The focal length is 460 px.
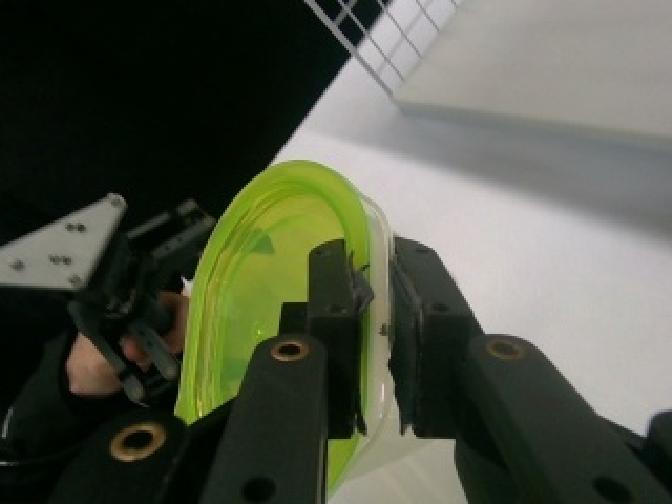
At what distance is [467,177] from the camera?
29.4 centimetres

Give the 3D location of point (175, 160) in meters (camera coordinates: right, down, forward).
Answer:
(-0.410, -0.233, 1.157)

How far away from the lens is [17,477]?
39.8 centimetres

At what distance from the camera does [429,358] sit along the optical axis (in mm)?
81

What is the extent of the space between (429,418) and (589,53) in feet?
0.830

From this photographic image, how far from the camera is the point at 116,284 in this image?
0.301 meters

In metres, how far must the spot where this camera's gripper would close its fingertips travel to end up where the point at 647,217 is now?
0.163

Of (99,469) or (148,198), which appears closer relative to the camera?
(99,469)

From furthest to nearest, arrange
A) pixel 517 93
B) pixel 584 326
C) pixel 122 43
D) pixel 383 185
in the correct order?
1. pixel 122 43
2. pixel 383 185
3. pixel 517 93
4. pixel 584 326

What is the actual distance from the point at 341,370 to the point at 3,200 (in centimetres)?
120.5

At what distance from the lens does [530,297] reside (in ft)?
0.742

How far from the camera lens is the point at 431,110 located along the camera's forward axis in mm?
339

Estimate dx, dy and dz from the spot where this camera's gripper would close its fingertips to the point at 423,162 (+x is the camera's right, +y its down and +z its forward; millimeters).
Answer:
(56, -71, 219)

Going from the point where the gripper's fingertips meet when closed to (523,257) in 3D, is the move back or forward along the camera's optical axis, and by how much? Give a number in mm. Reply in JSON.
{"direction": "forward", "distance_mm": 126}

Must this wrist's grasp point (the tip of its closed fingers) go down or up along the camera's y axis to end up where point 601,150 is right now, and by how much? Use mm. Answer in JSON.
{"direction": "up", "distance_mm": 59}

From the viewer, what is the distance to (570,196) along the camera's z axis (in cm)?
23.7

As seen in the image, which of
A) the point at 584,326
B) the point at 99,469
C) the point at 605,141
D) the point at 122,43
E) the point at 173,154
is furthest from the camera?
the point at 173,154

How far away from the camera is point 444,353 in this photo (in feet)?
0.266

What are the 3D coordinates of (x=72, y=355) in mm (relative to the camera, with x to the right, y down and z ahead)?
(-215, 85, 368)

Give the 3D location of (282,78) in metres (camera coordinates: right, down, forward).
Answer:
(-0.139, -0.452, 1.185)

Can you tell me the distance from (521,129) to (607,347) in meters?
0.146

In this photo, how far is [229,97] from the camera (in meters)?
1.160

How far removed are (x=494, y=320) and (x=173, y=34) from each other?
1.097m

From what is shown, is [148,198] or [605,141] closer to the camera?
[605,141]

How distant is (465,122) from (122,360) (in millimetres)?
280

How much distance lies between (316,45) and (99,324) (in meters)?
1.065
